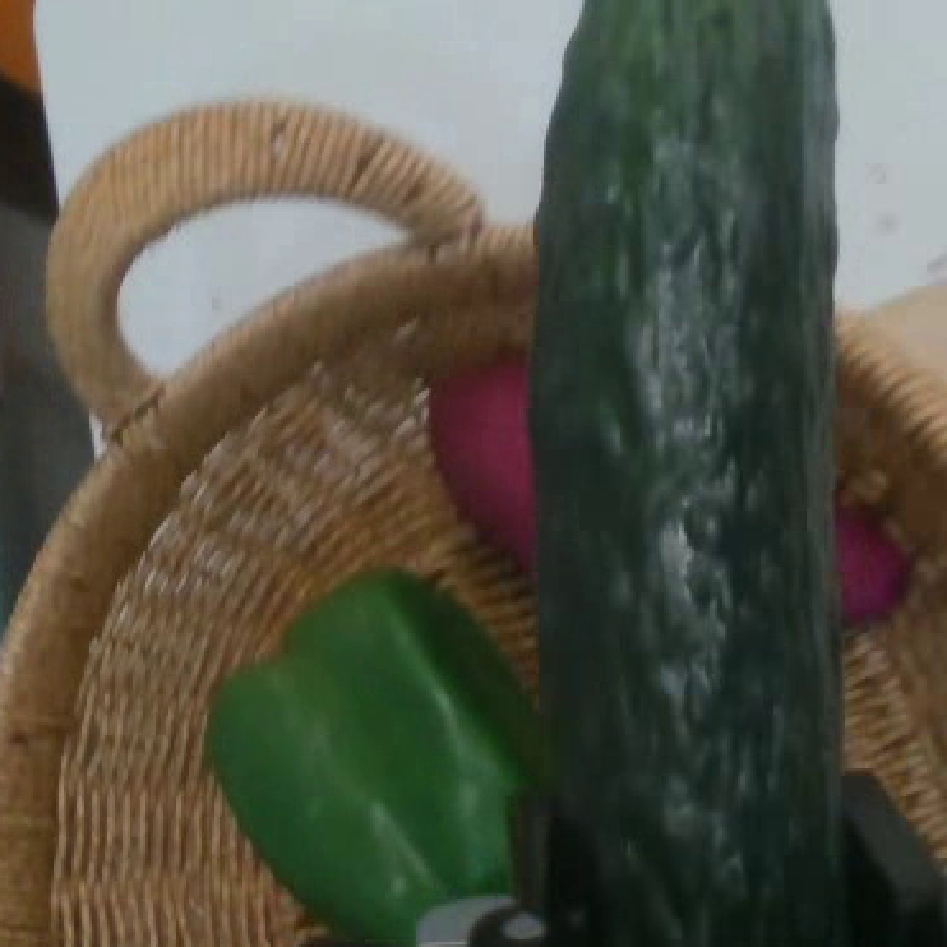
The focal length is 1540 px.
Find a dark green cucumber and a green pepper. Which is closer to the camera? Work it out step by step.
Dark green cucumber: at (690, 590), depth ~ 15.8 cm
Green pepper: at (366, 764), depth ~ 33.9 cm
Comparison: 15.8 < 33.9
Closer to the camera: dark green cucumber
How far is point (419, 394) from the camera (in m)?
0.39
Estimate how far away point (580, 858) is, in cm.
16.1
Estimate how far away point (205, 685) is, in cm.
41.6
